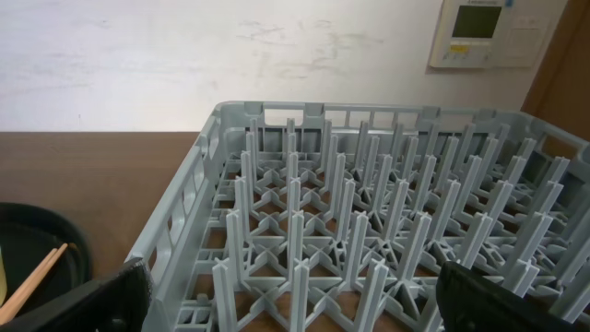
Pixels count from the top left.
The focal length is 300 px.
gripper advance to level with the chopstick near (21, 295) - 11.5cm
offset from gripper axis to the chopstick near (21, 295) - Left by 23.7cm; down by 14.0cm
